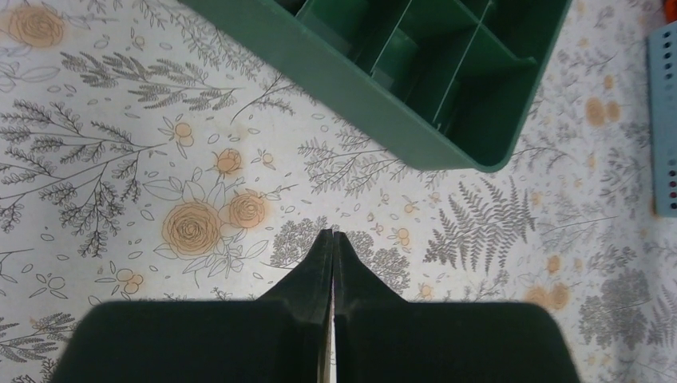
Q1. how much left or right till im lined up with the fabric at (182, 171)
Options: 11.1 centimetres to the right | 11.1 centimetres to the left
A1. 11.1 centimetres to the left

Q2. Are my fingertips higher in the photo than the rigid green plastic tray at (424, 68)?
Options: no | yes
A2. no

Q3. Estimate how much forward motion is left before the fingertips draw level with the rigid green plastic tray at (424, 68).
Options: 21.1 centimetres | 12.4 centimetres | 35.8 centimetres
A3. 21.1 centimetres

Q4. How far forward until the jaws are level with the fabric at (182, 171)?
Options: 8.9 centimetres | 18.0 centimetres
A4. 8.9 centimetres

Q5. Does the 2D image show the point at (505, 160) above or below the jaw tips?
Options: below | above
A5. above

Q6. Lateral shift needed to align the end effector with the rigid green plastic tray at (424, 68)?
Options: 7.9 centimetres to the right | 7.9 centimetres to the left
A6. 7.9 centimetres to the right

